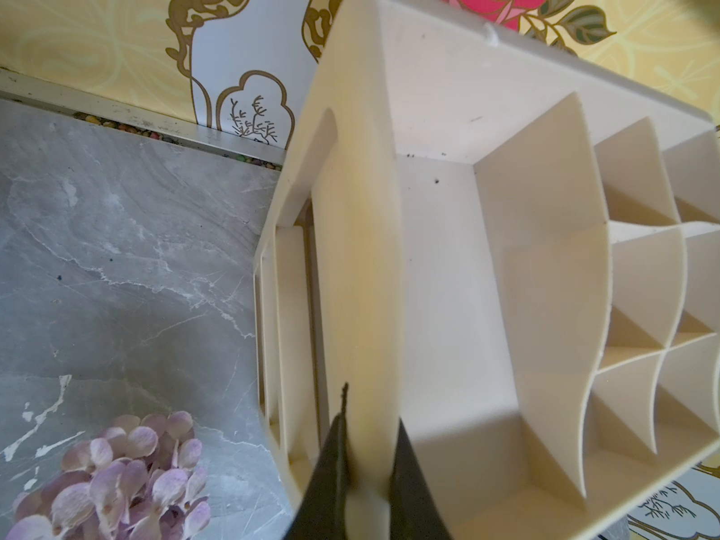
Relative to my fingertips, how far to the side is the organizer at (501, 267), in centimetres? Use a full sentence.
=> Taken left-right from the claw, the organizer at (501, 267) is located 8.7 centimetres right.
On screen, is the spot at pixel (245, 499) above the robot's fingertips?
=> No.
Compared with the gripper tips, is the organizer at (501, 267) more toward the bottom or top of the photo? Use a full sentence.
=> The organizer at (501, 267) is nearer the top of the photo than the gripper tips.
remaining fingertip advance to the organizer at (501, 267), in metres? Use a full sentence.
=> Projected onto the approach axis, the distance from the fingertips to the organizer at (501, 267) comes to 0.104 metres.
